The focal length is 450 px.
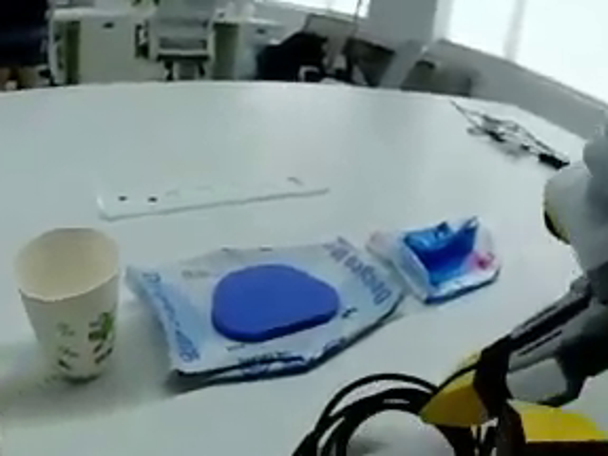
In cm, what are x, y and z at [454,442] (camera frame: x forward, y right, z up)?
(24.4, 9.7, -13.0)

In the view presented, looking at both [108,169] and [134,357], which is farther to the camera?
[108,169]

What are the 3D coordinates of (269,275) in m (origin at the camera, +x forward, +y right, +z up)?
(0.373, -0.029, -0.040)

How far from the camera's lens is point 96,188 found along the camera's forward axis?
47.3 centimetres

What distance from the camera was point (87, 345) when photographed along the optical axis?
23.5 centimetres

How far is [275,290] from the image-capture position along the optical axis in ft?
1.177

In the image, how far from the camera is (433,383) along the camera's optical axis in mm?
318

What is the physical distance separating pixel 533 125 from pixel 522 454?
66.29 inches

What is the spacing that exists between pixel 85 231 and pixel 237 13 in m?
3.518

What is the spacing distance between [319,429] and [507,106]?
1854mm

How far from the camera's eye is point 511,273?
1.608ft

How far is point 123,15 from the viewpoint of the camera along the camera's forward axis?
2612 mm

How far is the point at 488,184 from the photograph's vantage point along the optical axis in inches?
29.73

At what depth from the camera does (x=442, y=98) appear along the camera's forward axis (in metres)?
1.482

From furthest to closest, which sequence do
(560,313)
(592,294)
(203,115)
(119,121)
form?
(203,115) > (119,121) > (560,313) > (592,294)

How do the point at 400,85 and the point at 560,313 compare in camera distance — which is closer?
the point at 560,313

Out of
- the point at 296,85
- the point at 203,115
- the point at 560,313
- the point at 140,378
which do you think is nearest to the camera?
the point at 560,313

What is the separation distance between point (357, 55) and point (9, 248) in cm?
266.8

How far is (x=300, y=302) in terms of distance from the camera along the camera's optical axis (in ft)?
1.159

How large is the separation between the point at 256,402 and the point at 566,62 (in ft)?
8.371

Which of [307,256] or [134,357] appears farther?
[307,256]

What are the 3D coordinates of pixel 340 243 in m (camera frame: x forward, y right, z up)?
(0.429, 0.036, -0.015)

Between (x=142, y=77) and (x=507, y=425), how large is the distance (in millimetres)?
3246
